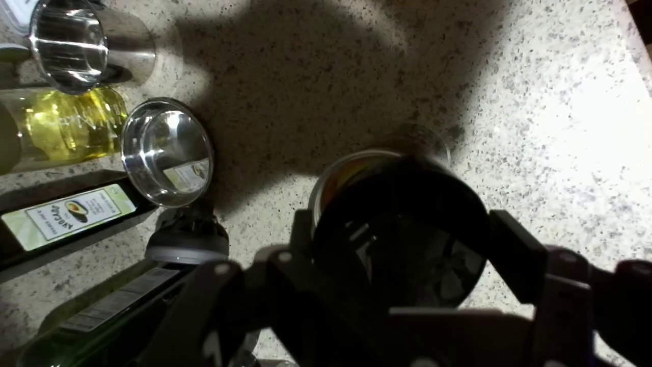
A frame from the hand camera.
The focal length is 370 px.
From where this photo was taken, how far away is pixel (441,111) in cm? Tell me briefly.
From the viewpoint of this photo, pixel (441,111) is 37.6cm away.
From where this photo was taken, how far away is the black lid at (402,225) in cm? Tell me briefly.
From the viewpoint of this photo, the black lid at (402,225) is 15.2cm away.
From where this photo was taken, how far away is pixel (163,145) in cm? Tell me briefly.
From the viewpoint of this photo, pixel (163,145) is 47.7cm away.
From where this photo was taken, how far away is pixel (48,261) in cm? Tell me briefly.
From the viewpoint of this photo, pixel (48,261) is 39.2cm away.
From where this photo was taken, how far away is pixel (463,121) in cm? Tell me briefly.
From the viewpoint of this photo, pixel (463,121) is 37.2cm away.
From where this photo was taken, how far away is pixel (299,30) in cm? Tell me briefly.
From the viewpoint of this photo, pixel (299,30) is 40.0cm away.
Find the depth of pixel (88,152). Give it in cm. Tell me briefly.
The depth of pixel (88,152) is 44.0cm.
